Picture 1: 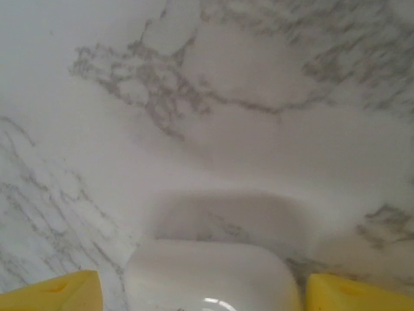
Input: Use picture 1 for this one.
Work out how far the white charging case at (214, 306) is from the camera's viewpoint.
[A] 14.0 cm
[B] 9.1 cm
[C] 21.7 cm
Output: [B]
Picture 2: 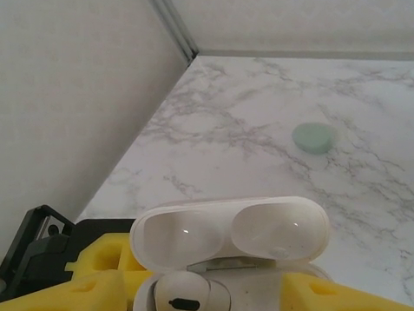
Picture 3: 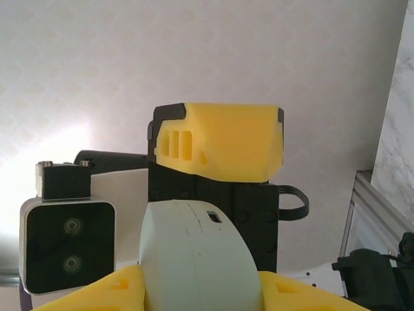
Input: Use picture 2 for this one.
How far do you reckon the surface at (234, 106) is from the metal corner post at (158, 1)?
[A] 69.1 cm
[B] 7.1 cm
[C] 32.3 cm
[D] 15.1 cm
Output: [C]
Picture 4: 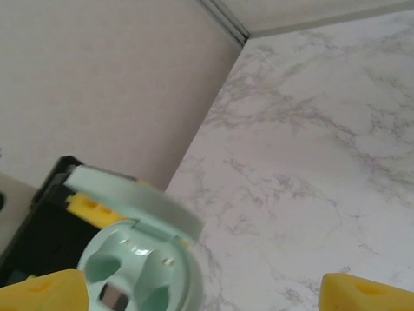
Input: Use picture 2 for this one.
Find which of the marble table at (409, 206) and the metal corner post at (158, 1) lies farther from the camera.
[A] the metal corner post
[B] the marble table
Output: [A]
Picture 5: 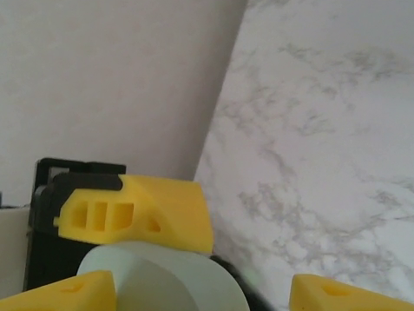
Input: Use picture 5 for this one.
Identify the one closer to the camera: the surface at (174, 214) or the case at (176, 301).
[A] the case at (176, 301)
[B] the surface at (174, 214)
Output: [A]
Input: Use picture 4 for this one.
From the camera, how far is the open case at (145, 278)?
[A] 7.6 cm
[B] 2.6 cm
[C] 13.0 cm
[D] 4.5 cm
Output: [C]
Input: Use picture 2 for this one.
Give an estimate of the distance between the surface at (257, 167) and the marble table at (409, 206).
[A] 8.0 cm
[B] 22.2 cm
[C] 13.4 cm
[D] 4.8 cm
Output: [B]
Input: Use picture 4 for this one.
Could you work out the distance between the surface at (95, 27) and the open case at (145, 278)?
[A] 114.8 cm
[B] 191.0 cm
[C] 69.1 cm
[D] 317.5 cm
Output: [C]
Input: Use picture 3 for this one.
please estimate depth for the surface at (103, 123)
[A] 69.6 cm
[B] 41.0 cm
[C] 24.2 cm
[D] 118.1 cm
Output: [A]
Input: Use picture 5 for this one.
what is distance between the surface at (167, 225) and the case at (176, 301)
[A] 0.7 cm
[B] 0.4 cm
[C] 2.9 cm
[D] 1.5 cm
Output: [C]
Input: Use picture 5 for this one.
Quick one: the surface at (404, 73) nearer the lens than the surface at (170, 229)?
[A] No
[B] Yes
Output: [A]
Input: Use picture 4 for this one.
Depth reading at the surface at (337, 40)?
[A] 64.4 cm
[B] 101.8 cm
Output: [A]
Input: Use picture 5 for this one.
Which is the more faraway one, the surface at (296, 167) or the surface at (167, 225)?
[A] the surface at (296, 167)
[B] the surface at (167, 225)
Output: [A]
